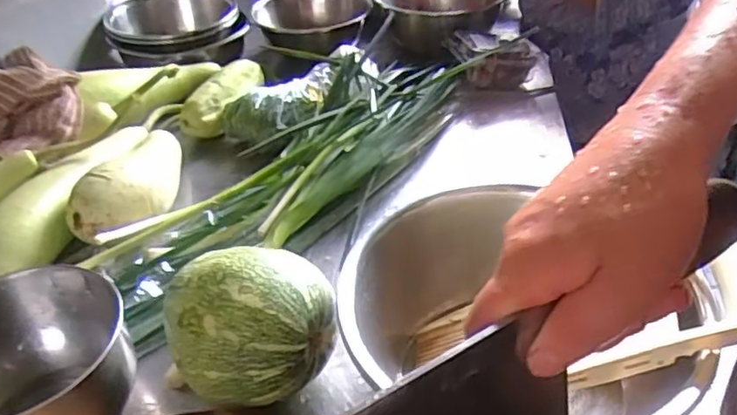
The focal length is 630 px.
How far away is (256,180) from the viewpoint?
0.73 meters

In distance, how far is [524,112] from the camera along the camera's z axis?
967 mm

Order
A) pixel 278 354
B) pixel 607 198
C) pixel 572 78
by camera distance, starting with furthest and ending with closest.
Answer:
pixel 572 78 > pixel 278 354 > pixel 607 198

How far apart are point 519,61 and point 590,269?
31.51 inches

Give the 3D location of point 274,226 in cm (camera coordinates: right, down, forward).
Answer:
(-10.2, 2.0, 68.5)

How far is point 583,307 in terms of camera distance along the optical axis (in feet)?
0.81

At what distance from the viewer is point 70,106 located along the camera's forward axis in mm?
794

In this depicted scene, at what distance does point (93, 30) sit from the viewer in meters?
1.03

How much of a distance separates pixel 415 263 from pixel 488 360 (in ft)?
1.10

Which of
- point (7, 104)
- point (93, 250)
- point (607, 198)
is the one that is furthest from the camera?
point (7, 104)

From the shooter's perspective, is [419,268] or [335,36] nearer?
[419,268]

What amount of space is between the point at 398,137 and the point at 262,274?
37.4cm

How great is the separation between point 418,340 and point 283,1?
79.5 centimetres

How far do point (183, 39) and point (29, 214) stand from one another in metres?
0.44

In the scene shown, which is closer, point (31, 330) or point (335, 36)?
point (31, 330)

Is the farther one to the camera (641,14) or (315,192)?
(641,14)

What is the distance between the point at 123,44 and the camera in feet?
3.27

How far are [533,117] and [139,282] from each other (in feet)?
2.04

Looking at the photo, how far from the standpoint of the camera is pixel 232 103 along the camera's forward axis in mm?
881

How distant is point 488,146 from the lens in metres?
0.97

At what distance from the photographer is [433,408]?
24.8cm

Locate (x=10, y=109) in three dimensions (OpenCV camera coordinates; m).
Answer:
(-0.443, -0.121, 0.775)

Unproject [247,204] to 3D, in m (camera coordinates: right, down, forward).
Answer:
(-0.144, -0.004, 0.749)
